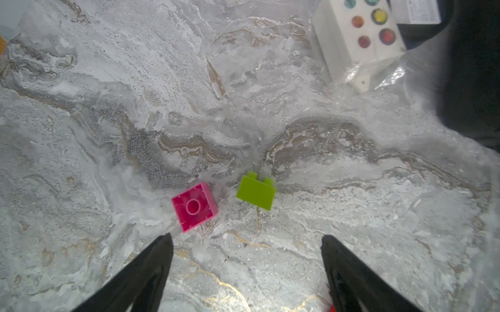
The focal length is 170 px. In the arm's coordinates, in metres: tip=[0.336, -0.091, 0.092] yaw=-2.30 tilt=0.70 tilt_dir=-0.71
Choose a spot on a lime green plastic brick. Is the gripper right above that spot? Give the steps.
Lime green plastic brick: pixel (256, 192)
Where the gripper would land: (247, 220)
Offset right in the picture ≈ 0.008 m
Offset up in the picture ≈ 0.027 m
Picture right, in the arm's axes = (cos(yaw), sin(yaw)) = (cos(-2.30), sin(-2.30)) = (-0.666, -0.746)
Picture up, in the arm's axes = (-sin(yaw), cos(yaw)) = (0.746, -0.666)
Move = offset right × picture right + offset up × picture up = 0.008 × (-0.666, -0.746) + 0.027 × (0.746, -0.666) = (0.015, -0.024) m
Goal = tip + move = (0.336, -0.091) + (0.015, -0.024) = (0.351, -0.115) m
Distance to move = √(0.015² + (-0.024)²) = 0.028 m
Lined up (within 0.02 m)? 0.028 ≥ 0.02, so no
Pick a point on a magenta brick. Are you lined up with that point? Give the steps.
Magenta brick: pixel (195, 206)
Where the gripper would land: (247, 220)
Offset right in the picture ≈ -0.049 m
Offset up in the picture ≈ 0.015 m
Picture right, in the arm's axes = (cos(yaw), sin(yaw)) = (cos(-2.30), sin(-2.30)) = (-0.666, -0.746)
Picture up, in the arm's axes = (-sin(yaw), cos(yaw)) = (0.746, -0.666)
Move = offset right × picture right + offset up × picture up = -0.049 × (-0.666, -0.746) + 0.015 × (0.746, -0.666) = (0.044, 0.027) m
Goal = tip + move = (0.336, -0.091) + (0.044, 0.027) = (0.380, -0.064) m
Distance to move = √(0.044² + 0.027²) = 0.052 m
Lined up (within 0.02 m)? 0.052 ≥ 0.02, so no
